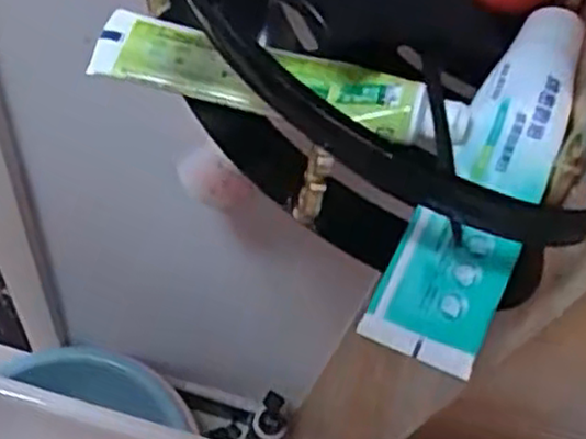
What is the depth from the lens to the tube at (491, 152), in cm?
33.2
